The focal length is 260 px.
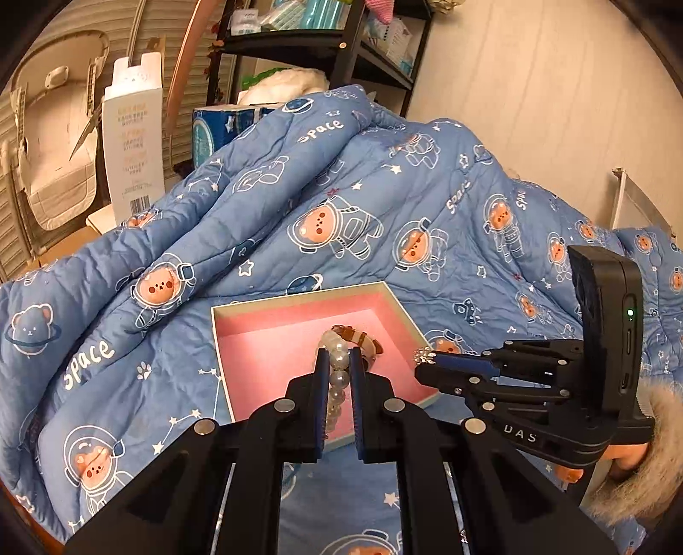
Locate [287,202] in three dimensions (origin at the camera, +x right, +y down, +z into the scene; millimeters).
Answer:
(-67, -107, 312)

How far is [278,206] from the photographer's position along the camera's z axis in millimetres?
299

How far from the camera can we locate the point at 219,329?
24.9 cm

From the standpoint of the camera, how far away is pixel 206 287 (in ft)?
0.95

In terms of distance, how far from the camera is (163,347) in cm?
22.0

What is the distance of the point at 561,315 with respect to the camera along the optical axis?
435mm

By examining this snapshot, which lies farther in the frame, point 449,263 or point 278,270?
point 449,263

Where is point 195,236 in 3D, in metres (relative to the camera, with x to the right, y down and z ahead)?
(-0.156, -0.055, 0.247)

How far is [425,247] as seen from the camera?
0.37 metres

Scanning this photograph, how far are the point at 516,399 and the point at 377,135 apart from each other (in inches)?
16.30

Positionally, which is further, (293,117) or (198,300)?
(293,117)

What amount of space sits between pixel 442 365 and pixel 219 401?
7.51 inches

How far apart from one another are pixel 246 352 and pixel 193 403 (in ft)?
0.26

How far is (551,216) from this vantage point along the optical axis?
42.9cm

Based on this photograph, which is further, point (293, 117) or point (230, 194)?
point (293, 117)

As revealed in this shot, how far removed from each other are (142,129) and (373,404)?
51.2 cm

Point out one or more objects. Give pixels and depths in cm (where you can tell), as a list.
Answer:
- pink-lined box (265, 354): 25.7 cm
- brown-strap watch (356, 337): 29.1 cm
- shelf (324, 38)
- pearl strand (339, 379)
- white carton (132, 141)

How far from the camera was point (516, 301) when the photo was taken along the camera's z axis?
42.2cm
